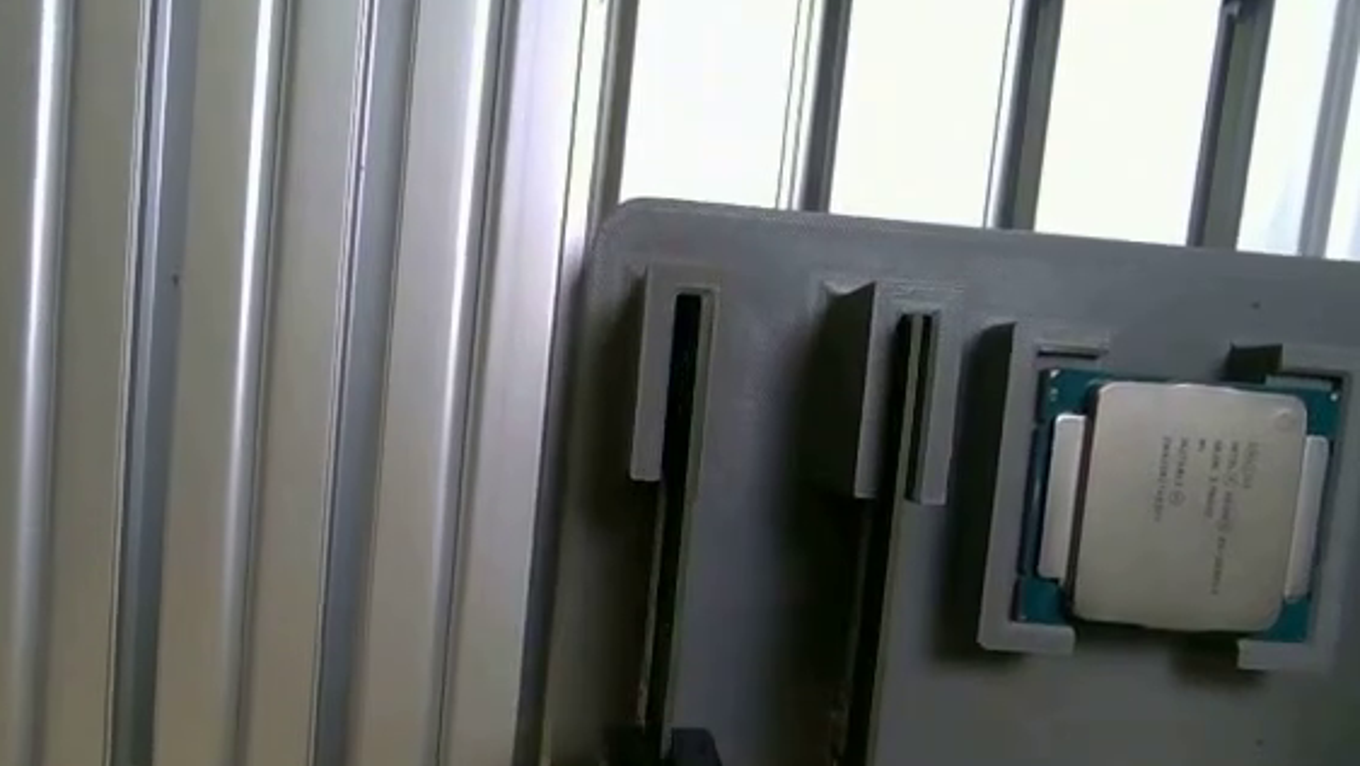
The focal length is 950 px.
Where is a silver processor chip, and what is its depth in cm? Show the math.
Position in the image: (1192, 489)
Endpoints: (1172, 630), (1204, 388)
Apparent size = √((1204 − 1172)² + (630 − 388)²) = 244 px
Real size ≈ 4.2 cm
Depth = focal length × real size ÷ apparent size = 950 × 4.2 ÷ 244 = 16.4 cm
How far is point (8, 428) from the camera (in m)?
0.182
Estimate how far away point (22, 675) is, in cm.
18.6
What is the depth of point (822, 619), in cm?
17.9
